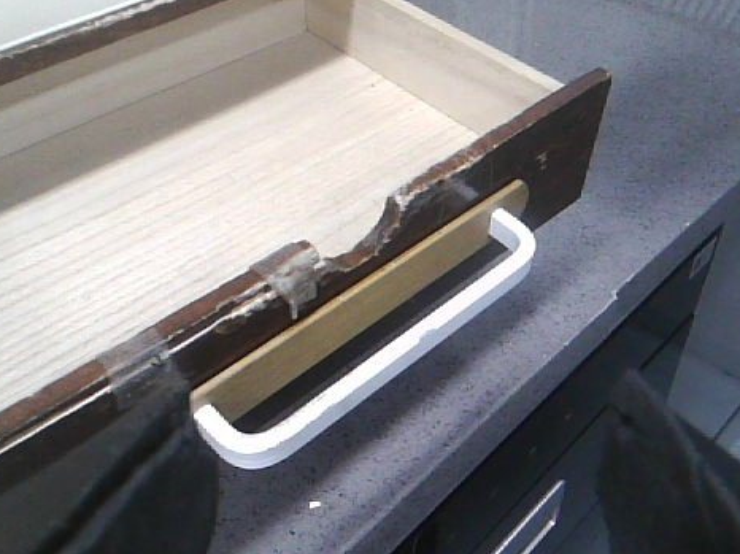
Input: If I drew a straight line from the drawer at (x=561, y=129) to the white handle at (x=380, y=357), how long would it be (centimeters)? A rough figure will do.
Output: I'd say 14cm.
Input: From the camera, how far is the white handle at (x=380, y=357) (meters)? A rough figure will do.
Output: Roughly 0.29m.
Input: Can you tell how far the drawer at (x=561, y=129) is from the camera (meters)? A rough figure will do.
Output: 0.35m from the camera.
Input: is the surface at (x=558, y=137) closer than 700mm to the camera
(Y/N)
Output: Y
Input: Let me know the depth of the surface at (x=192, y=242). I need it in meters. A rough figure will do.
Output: About 0.39m.
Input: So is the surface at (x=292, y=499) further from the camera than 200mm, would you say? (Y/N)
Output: Y
